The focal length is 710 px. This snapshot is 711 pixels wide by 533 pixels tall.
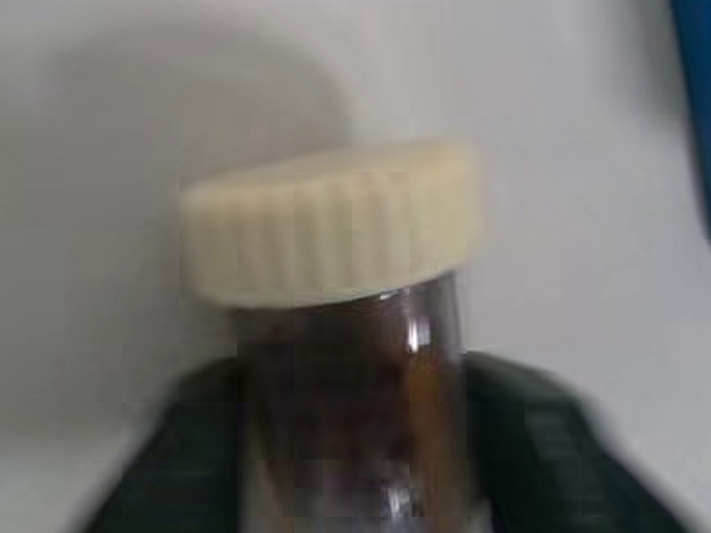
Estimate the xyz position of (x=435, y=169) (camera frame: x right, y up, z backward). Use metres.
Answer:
(0.010, 0.012, -0.088)

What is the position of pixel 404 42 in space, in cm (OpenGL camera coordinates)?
(0.7, 3.2, -10.5)

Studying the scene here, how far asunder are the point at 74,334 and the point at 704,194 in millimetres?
108

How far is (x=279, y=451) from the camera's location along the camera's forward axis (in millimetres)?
92

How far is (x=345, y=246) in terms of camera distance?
0.272 ft

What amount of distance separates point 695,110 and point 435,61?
1.93 inches

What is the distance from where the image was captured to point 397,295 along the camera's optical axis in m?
0.088

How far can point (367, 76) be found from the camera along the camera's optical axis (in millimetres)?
102

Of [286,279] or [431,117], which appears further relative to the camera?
[431,117]

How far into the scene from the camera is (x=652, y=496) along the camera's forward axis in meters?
0.073

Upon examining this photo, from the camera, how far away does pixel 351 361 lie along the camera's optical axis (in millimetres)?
87

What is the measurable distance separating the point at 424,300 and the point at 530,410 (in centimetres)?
1.9

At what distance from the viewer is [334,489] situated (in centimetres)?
9.0

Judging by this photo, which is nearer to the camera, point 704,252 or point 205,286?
point 205,286

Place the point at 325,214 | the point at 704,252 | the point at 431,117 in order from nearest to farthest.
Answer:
1. the point at 325,214
2. the point at 431,117
3. the point at 704,252

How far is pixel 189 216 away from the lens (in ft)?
0.304

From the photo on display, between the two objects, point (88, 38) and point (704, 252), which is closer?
point (88, 38)

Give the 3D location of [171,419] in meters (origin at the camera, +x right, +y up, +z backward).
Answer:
(-0.023, -0.019, -0.085)

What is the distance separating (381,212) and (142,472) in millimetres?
40

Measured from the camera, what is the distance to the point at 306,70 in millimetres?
99

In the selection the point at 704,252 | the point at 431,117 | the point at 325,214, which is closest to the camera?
the point at 325,214

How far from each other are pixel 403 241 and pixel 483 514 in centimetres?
4.0

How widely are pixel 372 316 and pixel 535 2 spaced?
0.192 ft
